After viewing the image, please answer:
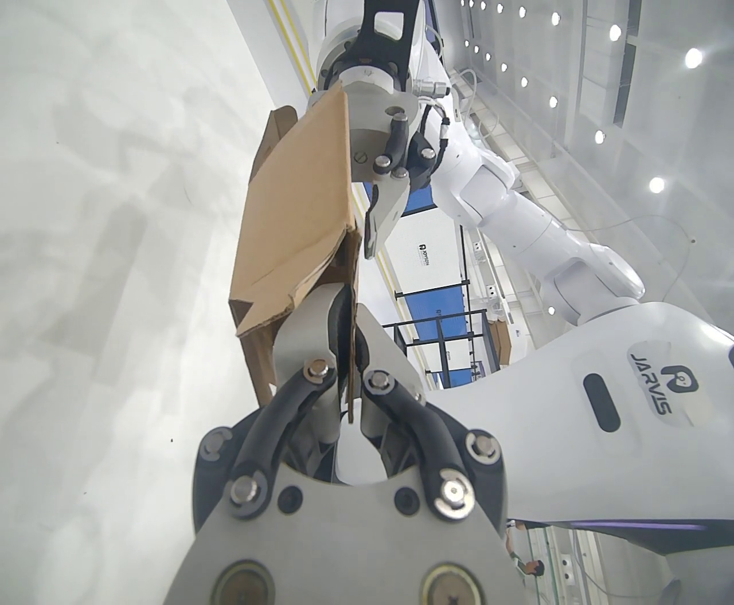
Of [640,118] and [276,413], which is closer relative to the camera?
[276,413]

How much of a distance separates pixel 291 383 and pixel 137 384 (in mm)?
200

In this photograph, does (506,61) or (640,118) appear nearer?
(640,118)

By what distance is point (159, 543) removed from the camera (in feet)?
0.648

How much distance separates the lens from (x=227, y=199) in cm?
34.6

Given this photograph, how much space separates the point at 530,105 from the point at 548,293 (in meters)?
6.502

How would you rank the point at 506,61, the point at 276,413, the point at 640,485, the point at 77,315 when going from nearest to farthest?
1. the point at 276,413
2. the point at 77,315
3. the point at 640,485
4. the point at 506,61

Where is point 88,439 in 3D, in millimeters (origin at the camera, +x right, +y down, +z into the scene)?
(-175, 89, 171)

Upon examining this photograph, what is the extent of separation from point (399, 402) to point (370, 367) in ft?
0.054

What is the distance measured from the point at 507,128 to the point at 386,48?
23.408ft

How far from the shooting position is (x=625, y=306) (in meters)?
0.400

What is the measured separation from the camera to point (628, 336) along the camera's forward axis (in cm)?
31.6

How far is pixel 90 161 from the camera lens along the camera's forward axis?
19.7 cm

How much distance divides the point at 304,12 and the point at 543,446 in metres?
3.127

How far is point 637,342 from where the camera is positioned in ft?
0.994

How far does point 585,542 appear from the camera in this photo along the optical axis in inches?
147.70

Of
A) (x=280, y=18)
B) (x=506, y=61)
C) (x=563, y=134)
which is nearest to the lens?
(x=280, y=18)

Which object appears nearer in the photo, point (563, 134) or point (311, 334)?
point (311, 334)

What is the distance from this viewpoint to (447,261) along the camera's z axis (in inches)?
148.75

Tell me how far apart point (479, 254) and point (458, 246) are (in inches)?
62.62

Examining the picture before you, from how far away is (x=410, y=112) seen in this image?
0.530 feet

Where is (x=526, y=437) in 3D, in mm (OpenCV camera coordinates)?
(230, 171, 350)

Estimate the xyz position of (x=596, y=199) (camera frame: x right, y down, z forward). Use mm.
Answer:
(3854, -1692, 4090)
